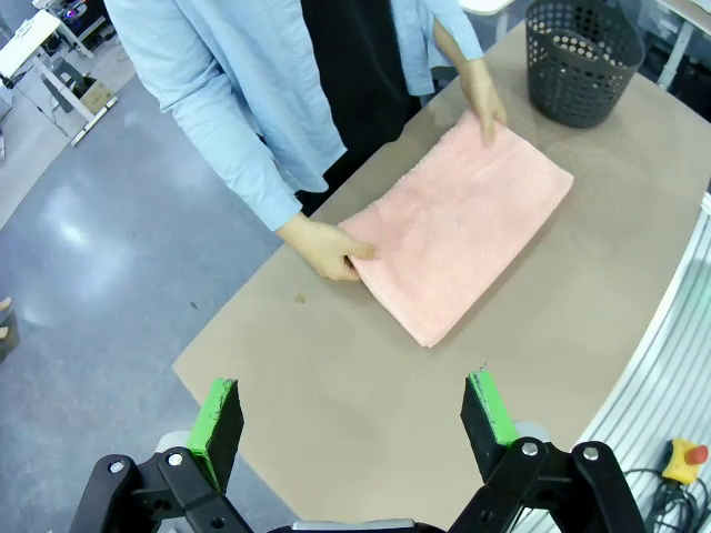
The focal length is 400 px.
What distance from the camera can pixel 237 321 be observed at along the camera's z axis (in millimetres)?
681

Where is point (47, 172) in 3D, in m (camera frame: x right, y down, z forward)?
(-2.362, -0.769, 2.385)

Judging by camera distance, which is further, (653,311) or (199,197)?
(199,197)

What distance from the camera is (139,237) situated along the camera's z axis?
1925 millimetres

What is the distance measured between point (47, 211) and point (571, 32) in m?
3.038

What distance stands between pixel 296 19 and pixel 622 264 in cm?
64.7

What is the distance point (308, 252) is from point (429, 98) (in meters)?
0.497

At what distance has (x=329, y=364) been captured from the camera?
24.70 inches

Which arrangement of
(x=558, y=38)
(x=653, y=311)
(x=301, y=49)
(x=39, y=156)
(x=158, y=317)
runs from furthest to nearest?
(x=39, y=156), (x=158, y=317), (x=558, y=38), (x=653, y=311), (x=301, y=49)

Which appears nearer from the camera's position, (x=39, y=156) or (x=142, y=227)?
(x=142, y=227)

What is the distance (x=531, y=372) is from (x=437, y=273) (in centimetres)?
21.6

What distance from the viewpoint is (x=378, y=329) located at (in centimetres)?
63.4

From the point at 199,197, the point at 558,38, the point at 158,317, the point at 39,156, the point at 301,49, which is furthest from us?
the point at 39,156

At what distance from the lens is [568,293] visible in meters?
0.597

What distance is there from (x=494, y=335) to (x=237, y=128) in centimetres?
49.5

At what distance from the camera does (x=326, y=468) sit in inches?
22.38

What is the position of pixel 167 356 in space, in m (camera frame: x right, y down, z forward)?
(-0.838, 0.375, 1.641)

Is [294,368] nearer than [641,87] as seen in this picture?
Yes

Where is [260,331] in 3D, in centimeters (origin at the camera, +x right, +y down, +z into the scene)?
(-16.0, 9.9, 66.7)

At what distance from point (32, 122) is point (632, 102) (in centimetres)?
371.1

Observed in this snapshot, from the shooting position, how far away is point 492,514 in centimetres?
7.6

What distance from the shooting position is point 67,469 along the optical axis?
58.95 inches

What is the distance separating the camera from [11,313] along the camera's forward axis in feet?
6.390
